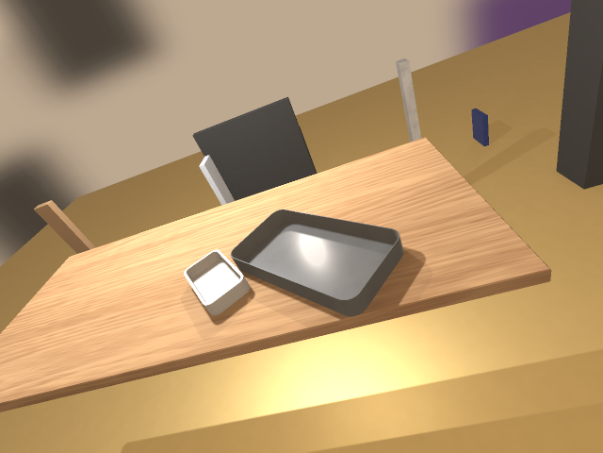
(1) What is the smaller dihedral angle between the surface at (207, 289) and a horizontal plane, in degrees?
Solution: 0
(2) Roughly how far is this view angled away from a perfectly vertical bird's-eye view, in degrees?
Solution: 58
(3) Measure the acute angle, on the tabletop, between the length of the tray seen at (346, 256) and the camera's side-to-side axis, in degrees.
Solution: 41
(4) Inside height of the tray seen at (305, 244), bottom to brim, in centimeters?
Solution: 4.1
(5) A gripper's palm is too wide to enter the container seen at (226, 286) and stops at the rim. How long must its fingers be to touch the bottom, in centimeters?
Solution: 2.8
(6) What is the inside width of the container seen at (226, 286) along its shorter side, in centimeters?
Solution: 8.8
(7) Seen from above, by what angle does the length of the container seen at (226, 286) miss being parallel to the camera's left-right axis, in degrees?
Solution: 54
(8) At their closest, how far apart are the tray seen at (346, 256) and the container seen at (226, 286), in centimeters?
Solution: 0.8
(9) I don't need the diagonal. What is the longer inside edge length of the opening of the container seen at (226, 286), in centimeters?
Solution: 16.8
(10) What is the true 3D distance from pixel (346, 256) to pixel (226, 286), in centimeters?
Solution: 27.9
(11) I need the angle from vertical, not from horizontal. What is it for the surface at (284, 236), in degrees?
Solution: 90
